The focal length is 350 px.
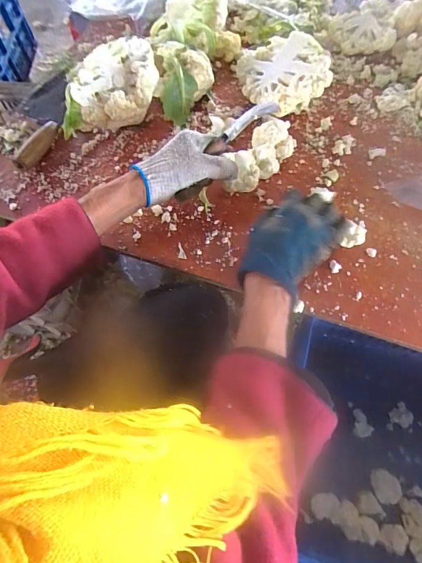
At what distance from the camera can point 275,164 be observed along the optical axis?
47.8 cm

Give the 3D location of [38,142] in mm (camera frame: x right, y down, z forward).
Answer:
(-282, -226, 576)

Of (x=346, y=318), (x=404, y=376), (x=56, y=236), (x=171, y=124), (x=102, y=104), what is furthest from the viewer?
(x=404, y=376)

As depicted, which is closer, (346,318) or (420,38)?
(346,318)

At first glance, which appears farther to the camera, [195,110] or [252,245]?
[195,110]

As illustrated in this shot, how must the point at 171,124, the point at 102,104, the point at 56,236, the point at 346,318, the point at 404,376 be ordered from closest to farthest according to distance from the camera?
the point at 56,236, the point at 346,318, the point at 102,104, the point at 171,124, the point at 404,376

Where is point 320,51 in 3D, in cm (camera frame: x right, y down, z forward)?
(16.1, -33.6, 51.6)

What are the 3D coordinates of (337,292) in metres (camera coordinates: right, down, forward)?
(0.165, 0.015, 0.461)

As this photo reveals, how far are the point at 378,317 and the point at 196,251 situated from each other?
250mm

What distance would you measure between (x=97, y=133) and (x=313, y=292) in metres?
0.434

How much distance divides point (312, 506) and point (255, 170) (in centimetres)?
58.9

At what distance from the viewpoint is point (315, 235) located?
15.87 inches

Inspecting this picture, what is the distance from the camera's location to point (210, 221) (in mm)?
510

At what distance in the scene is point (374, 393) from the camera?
77.9 centimetres

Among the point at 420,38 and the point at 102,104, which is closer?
the point at 102,104

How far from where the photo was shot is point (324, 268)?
0.473 m

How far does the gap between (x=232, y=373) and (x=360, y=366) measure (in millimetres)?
504

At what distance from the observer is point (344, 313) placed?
44.6cm

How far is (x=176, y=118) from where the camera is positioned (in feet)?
1.957

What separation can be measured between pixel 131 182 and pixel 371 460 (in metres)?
0.650

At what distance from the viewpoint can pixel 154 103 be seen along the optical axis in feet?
1.992

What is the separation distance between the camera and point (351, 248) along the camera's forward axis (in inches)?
18.86

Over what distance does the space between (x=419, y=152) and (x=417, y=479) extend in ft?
1.883
